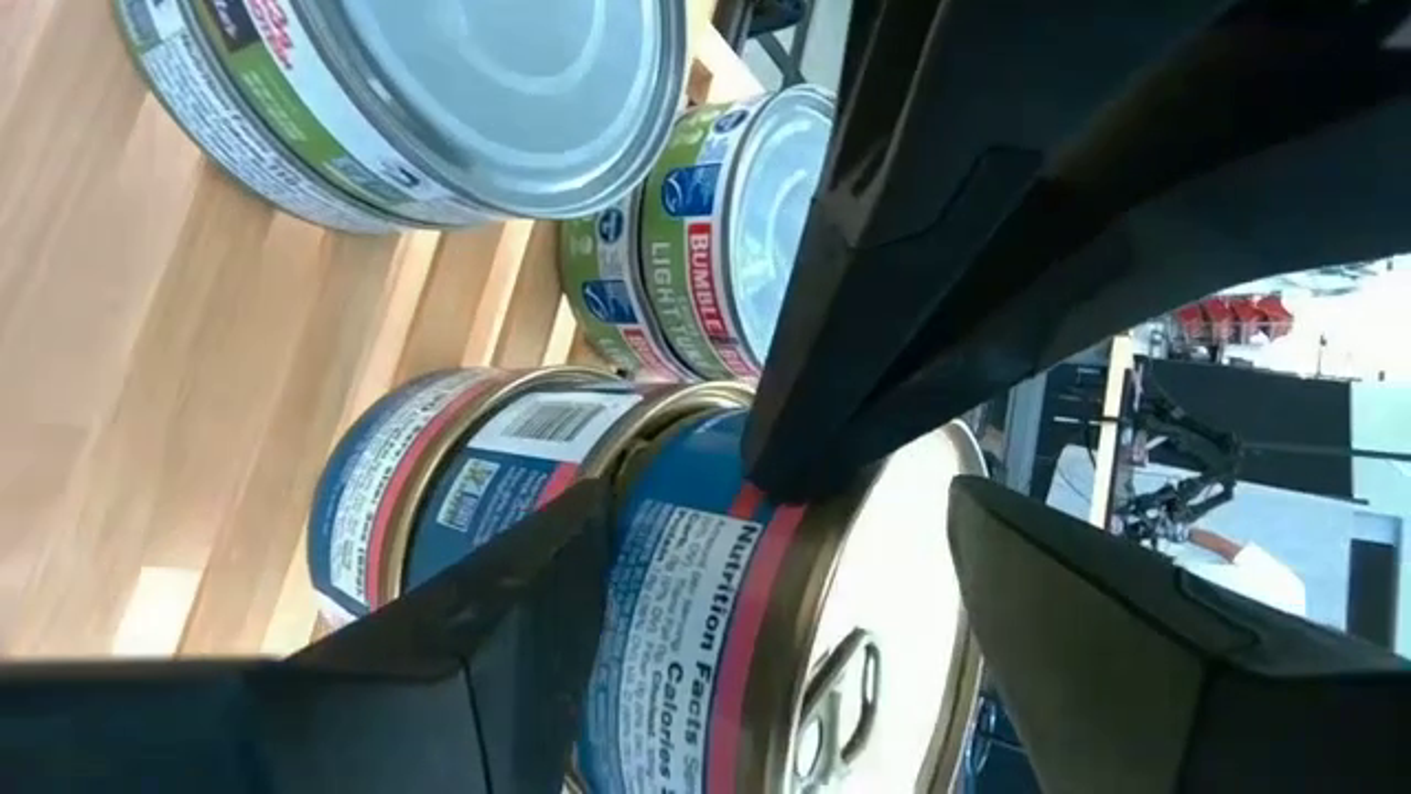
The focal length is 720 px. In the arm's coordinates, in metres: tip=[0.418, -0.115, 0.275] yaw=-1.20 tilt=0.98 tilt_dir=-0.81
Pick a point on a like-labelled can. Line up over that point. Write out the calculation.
Like-labelled can: pixel (431, 497)
Spot straight below the gripper: (770, 520)
Gap right in the image ≈ -0.015 m
Gap up in the image ≈ -0.001 m
Image right, in the arm's axes = (cos(yaw), sin(yaw)) = (cos(-1.20), sin(-1.20)) = (0.362, -0.932)
Image up, in the arm's axes = (-sin(yaw), cos(yaw)) = (0.932, 0.362)
Move = gap right × image right + gap up × image up = -0.015 × (0.362, -0.932) + (-0.001) × (0.932, 0.362) = (-0.006, 0.014) m
New position = tip + move = (0.418, -0.115) + (-0.006, 0.014) = (0.412, -0.101) m
Length of the move = √((-0.006)² + 0.014²) = 0.015 m
Lined up before the move (within 0.02 m)? 0.015 < 0.02, so yes
